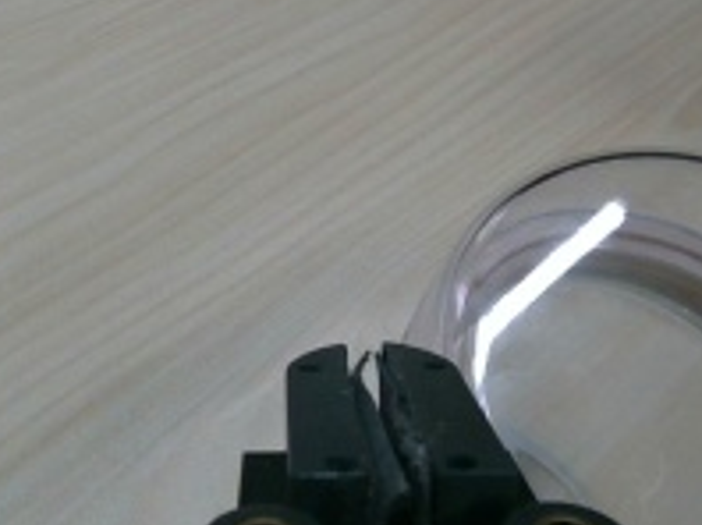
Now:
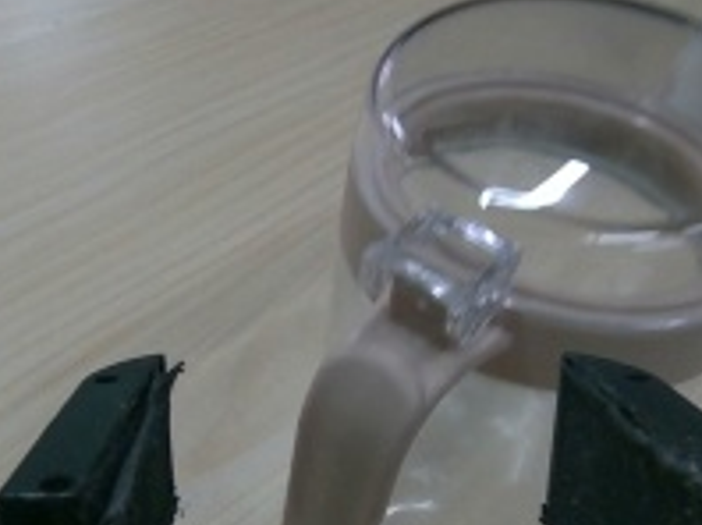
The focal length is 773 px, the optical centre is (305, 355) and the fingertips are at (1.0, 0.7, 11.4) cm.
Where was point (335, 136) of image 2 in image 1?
[380, 113]
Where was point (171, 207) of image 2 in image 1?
[189, 207]
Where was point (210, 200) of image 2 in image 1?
[233, 199]
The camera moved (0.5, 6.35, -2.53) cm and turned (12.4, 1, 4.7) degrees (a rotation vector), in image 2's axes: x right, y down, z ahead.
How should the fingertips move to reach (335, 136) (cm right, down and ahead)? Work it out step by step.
Match in image 1: (380, 113)
Lens distortion: small
Without the rotation = (380, 113) rotated by (-12.4, -1, -4.7) degrees = (351, 283)
Disparity in y = 283 - 136 = 147 px
Pixels from centre = 283 - 355 = -72 px
Depth = (focal length × move down - pixels from centre × move ahead) / disparity = (773 × 6.35 - (-72) × (-2.53)) / 147 = (4908.55 - 182.16) / 147 = 4726.39 / 147 = 32.2 cm
Right of the camera = (x - centre x) × depth / focal length = (335 - 305) × 32.2 / 773 = 1.2 cm
Down from the camera = (y - centre y) × depth / focal length = (136 - 355) × 32.2 / 773 = -9.1 cm
Offset = (right, down, depth) - fingertips = (1.2, -9.1, 32.2) - (1.0, 0.7, 11.4) = (0.2, -9.8, 20.8) cm
Would closing now pinch that exact spot? no
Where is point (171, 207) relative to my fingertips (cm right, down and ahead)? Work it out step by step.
Match in image 1: (189, 207)
Lens distortion: small
Without the rotation = (189, 207) rotated by (-12.4, -1, -4.7) degrees = (172, 386)
Disparity in y = 386 - 207 = 179 px
Pixels from centre = 386 - 355 = 31 px
Depth = (focal length × move down - pixels from centre × move ahead) / disparity = (773 × 6.35 - 31 × (-2.53)) / 179 = (4908.55 - (-78.43)) / 179 = 4986.98 / 179 = 27.9 cm
Right of the camera = (x - centre x) × depth / focal length = (171 - 305) × 27.9 / 773 = -4.8 cm
Down from the camera = (y - centre y) × depth / focal length = (207 - 355) × 27.9 / 773 = -5.3 cm
Offset = (right, down, depth) - fingertips = (-4.8, -5.3, 27.9) - (1.0, 0.7, 11.4) = (-5.8, -6.0, 16.5) cm
Would closing now pinch that exact spot? no
